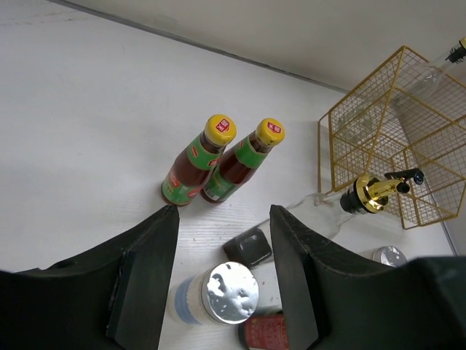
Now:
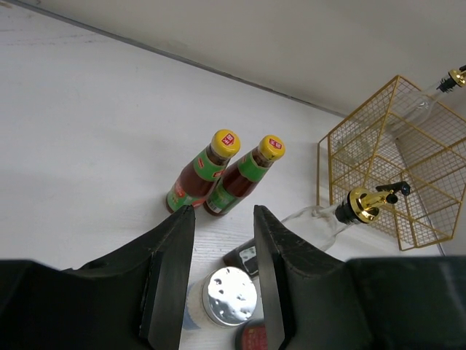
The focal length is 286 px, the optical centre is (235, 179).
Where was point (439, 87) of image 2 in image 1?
[448, 58]
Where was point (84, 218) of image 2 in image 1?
[76, 212]
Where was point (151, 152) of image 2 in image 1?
[143, 138]
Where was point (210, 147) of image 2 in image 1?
[203, 134]
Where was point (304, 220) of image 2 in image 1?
[306, 207]
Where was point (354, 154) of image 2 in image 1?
[357, 133]
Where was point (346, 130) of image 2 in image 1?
[347, 106]
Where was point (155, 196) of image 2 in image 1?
[149, 186]
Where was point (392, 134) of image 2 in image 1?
[397, 110]
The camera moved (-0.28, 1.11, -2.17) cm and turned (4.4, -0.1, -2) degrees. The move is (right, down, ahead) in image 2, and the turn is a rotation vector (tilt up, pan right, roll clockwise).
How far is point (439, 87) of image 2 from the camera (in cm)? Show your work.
Match in image 1: (448, 58)
Lens distortion: small
With the camera's turn undone = (448, 58) rotated by (-4.4, 0.1, 2) degrees = (446, 90)
Parallax in x = 446 − 439 = 7 px, too small to triangulate
Estimated depth ≈ 50.8 cm
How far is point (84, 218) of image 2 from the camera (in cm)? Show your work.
Match in image 1: (76, 212)
Lens distortion: small
With the camera's turn undone = (76, 212) rotated by (-4.4, 0.1, 2) degrees = (73, 229)
Parallax in x = 73 − 84 = -11 px
Pixels from centre = 73 − 235 = -162 px
Depth = (focal length × move right − pixels from centre × move ahead) ÷ parallax = (286 × (-0.28) − (-162) × (-2.17)) ÷ (-11) = (-80.08 − 351.54) ÷ (-11) = -431.62 ÷ (-11) = 39.2 cm
